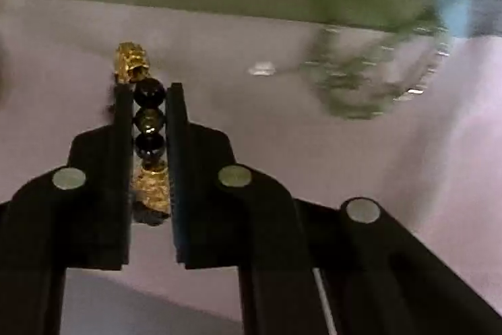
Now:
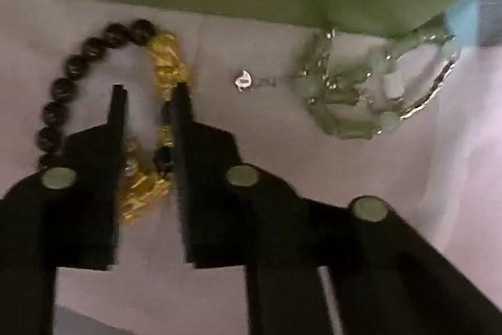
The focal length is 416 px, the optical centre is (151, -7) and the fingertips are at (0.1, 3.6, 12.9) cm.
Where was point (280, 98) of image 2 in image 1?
[292, 84]
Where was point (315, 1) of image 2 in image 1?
[319, 1]
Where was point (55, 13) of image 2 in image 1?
[94, 18]
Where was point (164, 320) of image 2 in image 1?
[192, 286]
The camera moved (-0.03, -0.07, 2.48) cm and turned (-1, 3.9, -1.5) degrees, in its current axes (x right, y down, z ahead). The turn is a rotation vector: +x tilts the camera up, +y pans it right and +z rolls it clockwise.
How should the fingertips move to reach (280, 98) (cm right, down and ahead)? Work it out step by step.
Match in image 1: (292, 84)
Lens distortion: too large to triangulate
Depth ≈ 13.6 cm
Right of the camera ≈ 4.5 cm
Down from the camera ≈ 3.6 cm
From the fingertips = (right, down, depth) - fingertips = (4.5, 3.6, 13.6) - (0.1, 3.6, 12.9) = (4.4, 0.0, 0.7) cm
If I closed now, would that point be between the fingertips? maybe
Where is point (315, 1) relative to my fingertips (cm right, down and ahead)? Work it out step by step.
Match in image 1: (319, 1)
Lens distortion: small
Without the rotation = (319, 1) rotated by (1, -3.9, 1.5) degrees = (287, -2)
Parallax in x = 287 - 315 = -28 px
Pixels from centre = 287 - 151 = 136 px
Depth = (focal length * move right - pixels from centre * move ahead) / parallax = (416 * (-0.03) - 136 * 2.48) / (-28) = (-12.48 - 337.28) / (-28) = -349.76 / (-28) = 12.5 cm
Right of the camera ≈ 5.2 cm
Down from the camera ≈ 0.3 cm
From the fingertips = (right, down, depth) - fingertips = (5.2, 0.3, 12.5) - (0.1, 3.6, 12.9) = (5.1, -3.3, -0.4) cm
If I closed now, would that point be between the fingertips? no
